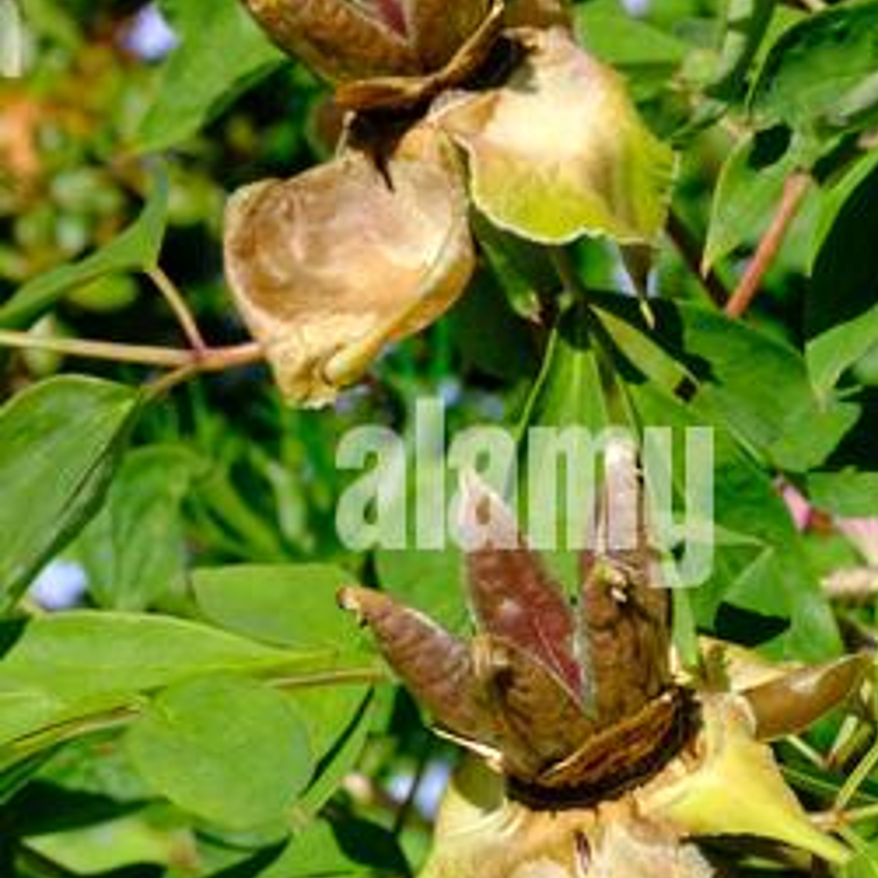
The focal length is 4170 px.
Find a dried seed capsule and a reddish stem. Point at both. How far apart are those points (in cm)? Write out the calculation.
Dried seed capsule: pixel (624, 599), depth ≈ 48.0 cm
Reddish stem: pixel (767, 246), depth ≈ 60.7 cm
Gap across the image ≈ 5.5 cm
Depth gap = 60.7 − 48.0 = 12.7 cm
Straight-line distance = √(gap across the image² + depth gap²) = √(5.5² + 12.7²) = 13.8 cm
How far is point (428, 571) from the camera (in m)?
0.566
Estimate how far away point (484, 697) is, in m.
0.482
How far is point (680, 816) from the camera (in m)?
0.478
